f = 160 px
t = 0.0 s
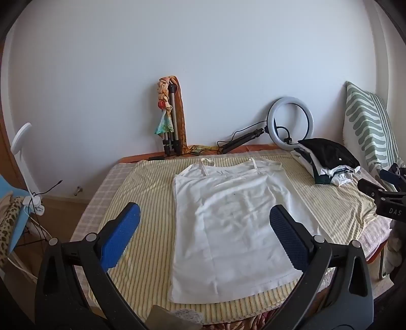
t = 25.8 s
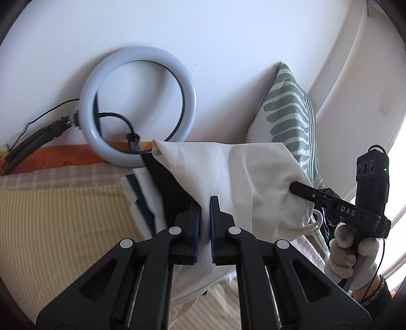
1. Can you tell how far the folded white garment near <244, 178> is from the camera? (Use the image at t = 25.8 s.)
about 167 millimetres
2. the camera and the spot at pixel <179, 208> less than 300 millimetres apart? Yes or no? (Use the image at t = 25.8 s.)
yes
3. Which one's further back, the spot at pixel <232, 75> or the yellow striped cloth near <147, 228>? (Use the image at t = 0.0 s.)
the spot at pixel <232, 75>
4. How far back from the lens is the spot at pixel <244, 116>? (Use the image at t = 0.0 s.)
about 649 millimetres
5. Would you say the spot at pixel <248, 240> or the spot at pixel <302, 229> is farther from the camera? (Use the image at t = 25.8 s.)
the spot at pixel <302, 229>
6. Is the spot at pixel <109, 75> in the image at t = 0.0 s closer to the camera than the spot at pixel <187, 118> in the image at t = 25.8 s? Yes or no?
no
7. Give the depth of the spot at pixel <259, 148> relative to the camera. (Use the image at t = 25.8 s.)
about 205 millimetres
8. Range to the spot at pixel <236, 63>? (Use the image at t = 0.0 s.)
about 533 millimetres
